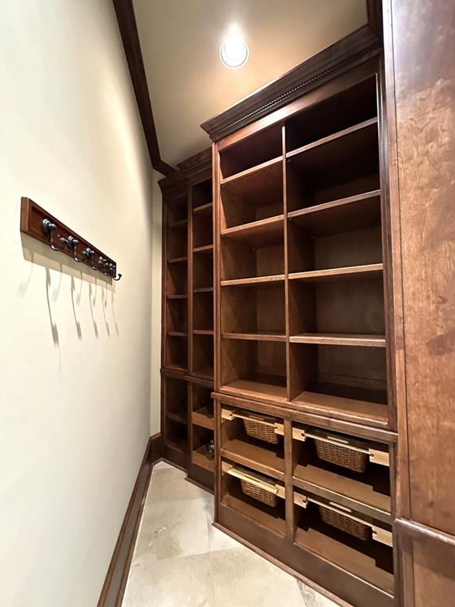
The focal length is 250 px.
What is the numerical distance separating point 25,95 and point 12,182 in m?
0.23

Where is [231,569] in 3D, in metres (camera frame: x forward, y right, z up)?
(1.25, 0.02, -1.34)

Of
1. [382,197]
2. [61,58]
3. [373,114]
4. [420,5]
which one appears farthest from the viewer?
[373,114]

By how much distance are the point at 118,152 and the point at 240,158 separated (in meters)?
0.77

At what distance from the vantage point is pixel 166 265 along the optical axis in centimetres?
228

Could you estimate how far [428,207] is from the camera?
0.51 metres

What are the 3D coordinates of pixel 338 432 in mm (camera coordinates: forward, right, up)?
(1198, 533, -622)

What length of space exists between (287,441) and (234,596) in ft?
2.29

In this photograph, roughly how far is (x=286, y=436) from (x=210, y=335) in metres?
1.10

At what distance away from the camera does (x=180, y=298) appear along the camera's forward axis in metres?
2.22

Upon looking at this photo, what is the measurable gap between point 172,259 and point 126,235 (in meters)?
0.82

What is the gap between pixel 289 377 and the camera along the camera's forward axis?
1278 mm

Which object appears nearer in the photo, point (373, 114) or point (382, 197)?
point (382, 197)

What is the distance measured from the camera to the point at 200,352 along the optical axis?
2063 millimetres

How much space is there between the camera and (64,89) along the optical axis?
762mm

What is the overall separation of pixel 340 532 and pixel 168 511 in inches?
41.0

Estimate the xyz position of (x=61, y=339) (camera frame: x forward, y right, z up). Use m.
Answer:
(0.72, -0.48, -0.10)

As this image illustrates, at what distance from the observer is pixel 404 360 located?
53 cm

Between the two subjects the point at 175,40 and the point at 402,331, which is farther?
the point at 175,40

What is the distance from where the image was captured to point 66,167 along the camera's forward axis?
2.53 ft

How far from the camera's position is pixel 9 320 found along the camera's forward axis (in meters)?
0.50

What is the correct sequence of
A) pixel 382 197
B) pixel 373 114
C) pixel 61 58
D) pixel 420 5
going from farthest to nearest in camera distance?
pixel 373 114 → pixel 382 197 → pixel 61 58 → pixel 420 5

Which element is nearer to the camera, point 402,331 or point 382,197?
point 402,331
